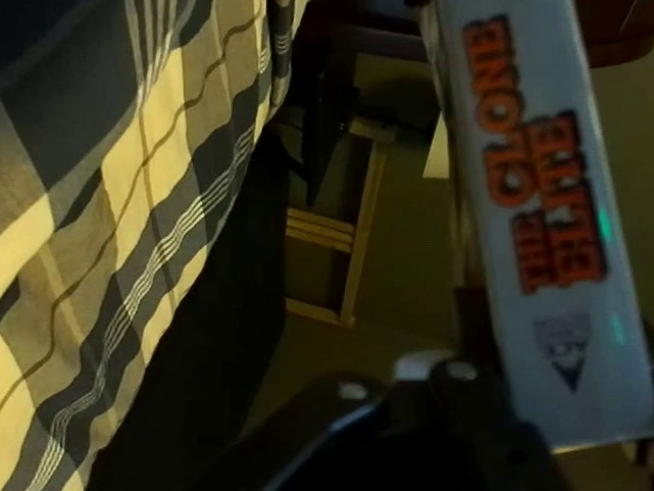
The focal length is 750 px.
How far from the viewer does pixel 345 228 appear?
7.639ft

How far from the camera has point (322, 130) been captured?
1740mm

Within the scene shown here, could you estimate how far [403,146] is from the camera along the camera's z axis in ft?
6.718

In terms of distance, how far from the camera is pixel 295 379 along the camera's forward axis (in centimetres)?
262.7

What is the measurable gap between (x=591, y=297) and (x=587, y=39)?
1459mm

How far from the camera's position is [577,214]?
13.2 centimetres

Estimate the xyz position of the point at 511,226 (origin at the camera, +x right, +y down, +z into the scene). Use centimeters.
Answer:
(3.4, -0.4, 13.4)

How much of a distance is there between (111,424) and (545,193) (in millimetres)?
847

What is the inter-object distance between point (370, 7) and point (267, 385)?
154.1 centimetres

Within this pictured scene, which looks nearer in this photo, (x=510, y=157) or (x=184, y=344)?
(x=510, y=157)

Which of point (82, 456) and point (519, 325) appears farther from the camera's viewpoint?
point (82, 456)

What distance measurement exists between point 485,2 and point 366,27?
4.351 ft

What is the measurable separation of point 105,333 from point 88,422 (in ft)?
0.366

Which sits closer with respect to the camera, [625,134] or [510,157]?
[510,157]

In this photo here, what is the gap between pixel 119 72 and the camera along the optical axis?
1.022 ft

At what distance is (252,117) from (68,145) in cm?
64.0

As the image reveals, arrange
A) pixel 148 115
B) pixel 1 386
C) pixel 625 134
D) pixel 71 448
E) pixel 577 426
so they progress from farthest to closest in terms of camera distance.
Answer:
pixel 625 134 → pixel 71 448 → pixel 148 115 → pixel 1 386 → pixel 577 426

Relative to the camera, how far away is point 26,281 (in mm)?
564

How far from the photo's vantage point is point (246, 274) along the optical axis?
1763mm

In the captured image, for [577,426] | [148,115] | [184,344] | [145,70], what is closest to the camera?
[577,426]

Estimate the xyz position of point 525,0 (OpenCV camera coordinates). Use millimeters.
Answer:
(38, -47, 142)

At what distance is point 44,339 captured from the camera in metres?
0.620

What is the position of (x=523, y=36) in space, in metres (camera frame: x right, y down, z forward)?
(0.038, -0.040, 0.141)
